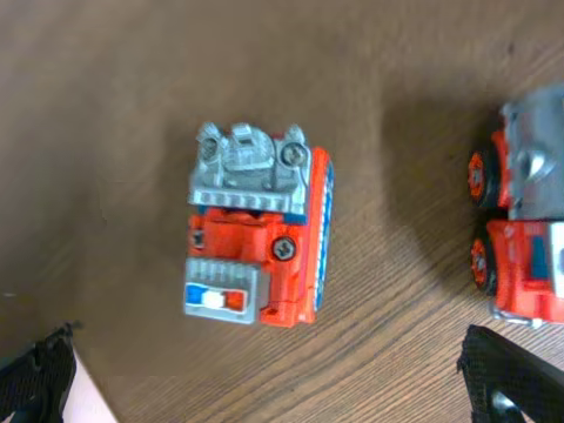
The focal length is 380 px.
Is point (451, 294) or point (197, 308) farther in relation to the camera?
point (451, 294)

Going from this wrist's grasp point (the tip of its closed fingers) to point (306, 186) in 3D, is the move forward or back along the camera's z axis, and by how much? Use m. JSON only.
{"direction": "forward", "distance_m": 0.077}

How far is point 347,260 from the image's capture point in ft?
0.73

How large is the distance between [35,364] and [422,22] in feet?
0.77

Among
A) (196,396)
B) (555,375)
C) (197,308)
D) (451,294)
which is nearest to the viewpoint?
(555,375)

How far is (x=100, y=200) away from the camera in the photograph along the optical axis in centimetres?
26.1

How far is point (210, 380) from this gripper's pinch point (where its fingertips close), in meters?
0.17

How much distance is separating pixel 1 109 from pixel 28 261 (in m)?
0.12

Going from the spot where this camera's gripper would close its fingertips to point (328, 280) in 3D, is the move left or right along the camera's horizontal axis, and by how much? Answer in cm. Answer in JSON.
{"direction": "right", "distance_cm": 3.3}

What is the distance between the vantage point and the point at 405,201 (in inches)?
8.51

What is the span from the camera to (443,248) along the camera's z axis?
0.21 metres

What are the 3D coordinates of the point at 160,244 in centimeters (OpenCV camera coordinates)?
(-8.1, 2.2, 25.0)

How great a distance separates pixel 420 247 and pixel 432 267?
13 millimetres

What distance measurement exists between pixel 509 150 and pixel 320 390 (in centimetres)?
16.2

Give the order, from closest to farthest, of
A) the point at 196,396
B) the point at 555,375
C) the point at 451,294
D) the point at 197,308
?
the point at 555,375
the point at 197,308
the point at 451,294
the point at 196,396

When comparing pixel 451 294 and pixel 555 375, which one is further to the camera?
pixel 451 294

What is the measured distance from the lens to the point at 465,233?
21.0cm

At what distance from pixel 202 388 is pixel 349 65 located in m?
0.22

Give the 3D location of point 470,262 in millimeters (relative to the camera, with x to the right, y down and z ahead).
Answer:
(100, 27, 209)

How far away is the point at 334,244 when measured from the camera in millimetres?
224

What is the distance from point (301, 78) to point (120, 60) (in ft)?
0.43

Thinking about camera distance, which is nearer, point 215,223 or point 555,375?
point 555,375

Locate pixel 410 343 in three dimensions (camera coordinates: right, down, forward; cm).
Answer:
(7.1, 7.3, 21.5)

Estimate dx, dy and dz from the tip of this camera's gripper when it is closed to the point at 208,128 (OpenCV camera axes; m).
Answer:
(-0.029, -0.075, 0.088)

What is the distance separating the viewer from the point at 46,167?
0.27 m

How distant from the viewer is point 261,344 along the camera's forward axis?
0.23m

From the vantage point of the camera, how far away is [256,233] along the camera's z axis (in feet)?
0.55
